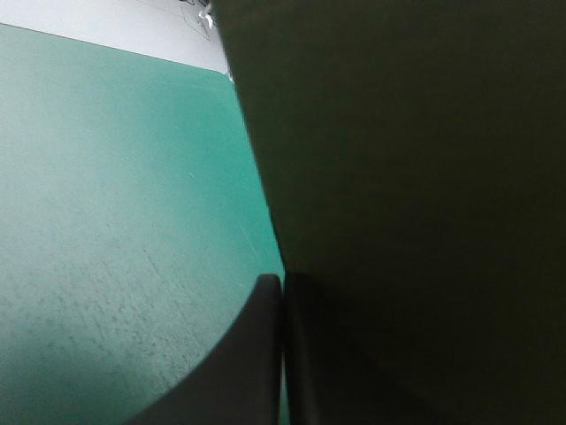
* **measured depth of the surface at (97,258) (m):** 0.360
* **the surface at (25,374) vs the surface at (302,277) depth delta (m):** 0.156
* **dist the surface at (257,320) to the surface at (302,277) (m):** 0.021
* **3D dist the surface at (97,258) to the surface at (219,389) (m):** 0.325
